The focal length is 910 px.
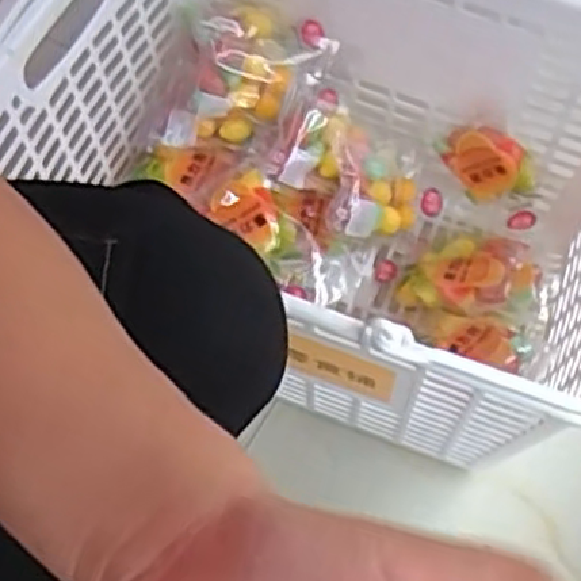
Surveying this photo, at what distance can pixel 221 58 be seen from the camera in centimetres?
68.5

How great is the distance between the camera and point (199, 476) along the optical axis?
0.780 ft

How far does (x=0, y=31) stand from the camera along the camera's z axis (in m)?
0.556

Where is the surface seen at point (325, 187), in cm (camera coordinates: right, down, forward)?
(2.8, -8.0, 70.3)

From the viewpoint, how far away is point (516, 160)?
2.284ft

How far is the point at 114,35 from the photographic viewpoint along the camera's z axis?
2.199 feet

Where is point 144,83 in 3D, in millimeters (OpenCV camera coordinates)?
(-117, -167, 728)

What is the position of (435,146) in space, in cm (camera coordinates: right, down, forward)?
(11.7, -11.6, 72.3)

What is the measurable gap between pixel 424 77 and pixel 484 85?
0.048 metres

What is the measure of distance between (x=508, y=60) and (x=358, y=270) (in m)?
0.198

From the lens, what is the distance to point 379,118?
74.1 centimetres

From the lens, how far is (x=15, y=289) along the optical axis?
0.276m

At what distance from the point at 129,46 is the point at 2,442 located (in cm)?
49.1

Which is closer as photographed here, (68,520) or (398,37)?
(68,520)

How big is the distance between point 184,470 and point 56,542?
41mm

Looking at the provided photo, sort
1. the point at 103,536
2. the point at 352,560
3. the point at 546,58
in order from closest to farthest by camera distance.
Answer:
the point at 352,560, the point at 103,536, the point at 546,58

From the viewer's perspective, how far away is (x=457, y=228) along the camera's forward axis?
0.756 metres

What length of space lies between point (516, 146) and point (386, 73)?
118mm

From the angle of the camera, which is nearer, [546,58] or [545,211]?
[546,58]

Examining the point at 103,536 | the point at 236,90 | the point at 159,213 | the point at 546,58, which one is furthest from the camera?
the point at 236,90

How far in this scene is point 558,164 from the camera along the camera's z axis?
0.696 m

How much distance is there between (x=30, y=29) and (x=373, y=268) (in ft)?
1.033

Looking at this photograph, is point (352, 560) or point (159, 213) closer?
point (352, 560)
